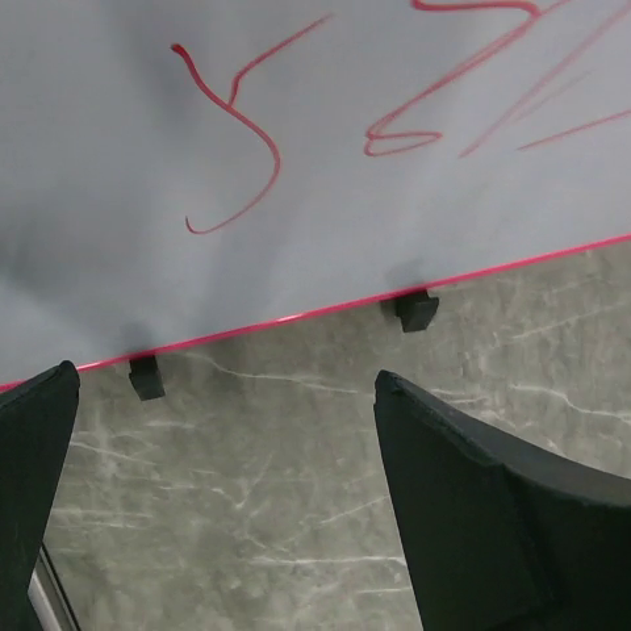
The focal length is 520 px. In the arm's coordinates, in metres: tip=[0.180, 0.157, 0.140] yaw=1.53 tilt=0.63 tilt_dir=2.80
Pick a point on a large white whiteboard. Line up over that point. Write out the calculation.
Large white whiteboard: pixel (26, 150)
Where the gripper would land: (197, 313)
Gap right in the image ≈ -0.044 m
Gap up in the image ≈ 0.062 m
Image right, in the arm's axes = (cos(yaw), sin(yaw)) = (cos(1.53), sin(1.53)) = (0.041, 0.999)
Image up, in the arm's axes = (-sin(yaw), cos(yaw)) = (-0.999, 0.041)
Move = gap right × image right + gap up × image up = -0.044 × (0.041, 0.999) + 0.062 × (-0.999, 0.041) = (-0.064, -0.041) m
Target = tip + move = (0.180, 0.157) + (-0.064, -0.041) = (0.116, 0.116) m
Length of the move = √((-0.064)² + (-0.041)²) = 0.076 m
Already lined up (within 0.02 m)? 0.076 ≥ 0.02, so no
